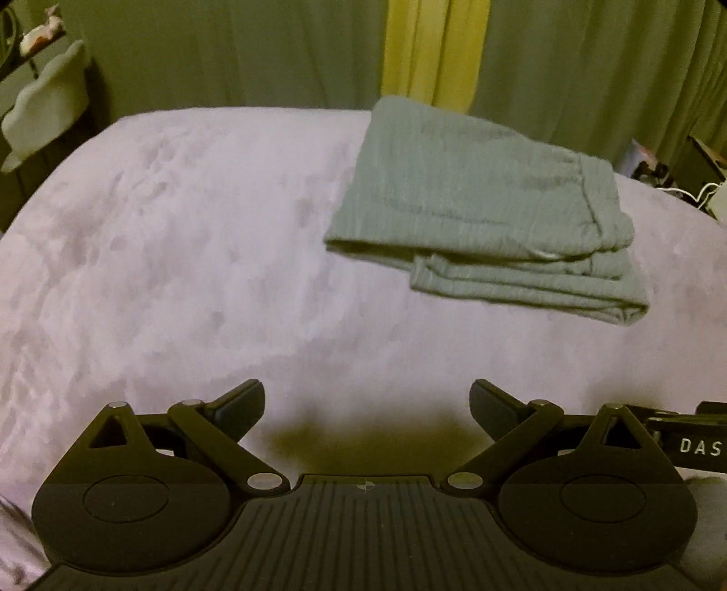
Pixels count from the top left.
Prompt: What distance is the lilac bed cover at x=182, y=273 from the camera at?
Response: 0.318 m

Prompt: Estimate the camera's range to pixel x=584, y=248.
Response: 0.291 m

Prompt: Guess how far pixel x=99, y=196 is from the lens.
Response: 0.382 m

